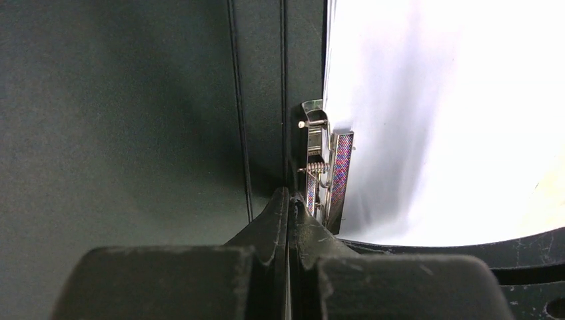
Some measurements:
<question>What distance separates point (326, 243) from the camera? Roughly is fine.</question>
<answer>Roughly 81 millimeters.</answer>
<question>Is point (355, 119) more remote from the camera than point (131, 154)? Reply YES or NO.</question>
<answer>YES.</answer>
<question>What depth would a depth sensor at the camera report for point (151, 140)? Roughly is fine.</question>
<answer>Roughly 115 millimeters.</answer>
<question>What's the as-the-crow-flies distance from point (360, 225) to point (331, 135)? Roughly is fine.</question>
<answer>Roughly 78 millimeters.</answer>
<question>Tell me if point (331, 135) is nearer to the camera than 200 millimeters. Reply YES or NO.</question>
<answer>YES.</answer>
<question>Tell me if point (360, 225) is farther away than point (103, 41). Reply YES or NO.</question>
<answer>YES.</answer>
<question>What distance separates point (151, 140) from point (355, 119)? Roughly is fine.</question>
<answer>Roughly 97 millimeters.</answer>
